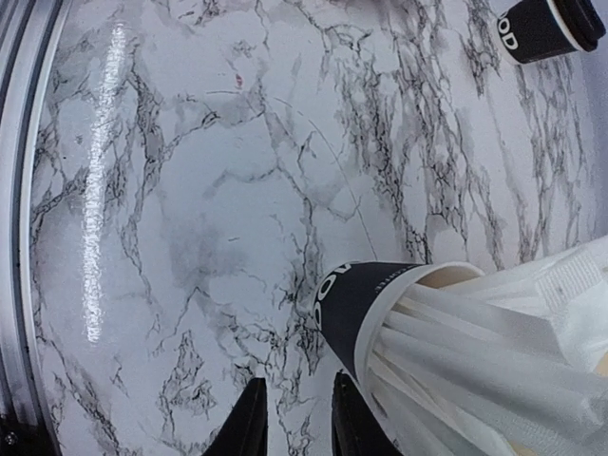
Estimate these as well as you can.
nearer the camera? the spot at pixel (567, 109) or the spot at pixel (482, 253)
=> The spot at pixel (482, 253).
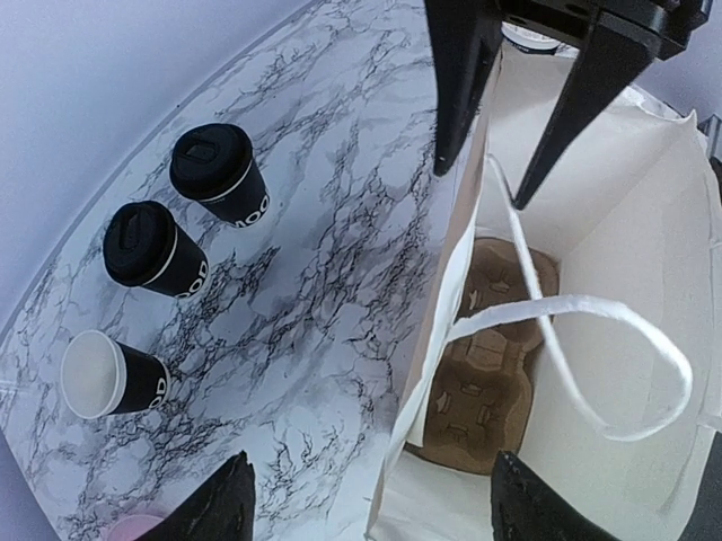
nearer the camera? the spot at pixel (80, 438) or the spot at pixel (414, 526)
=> The spot at pixel (414, 526).
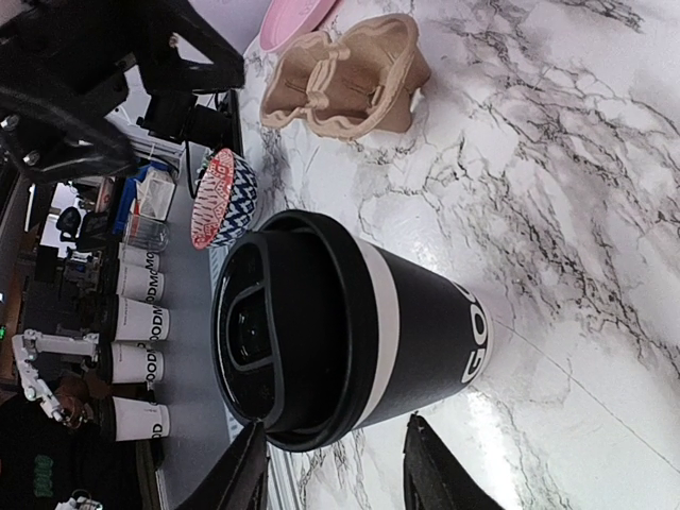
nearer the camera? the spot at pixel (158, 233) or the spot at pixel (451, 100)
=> The spot at pixel (451, 100).
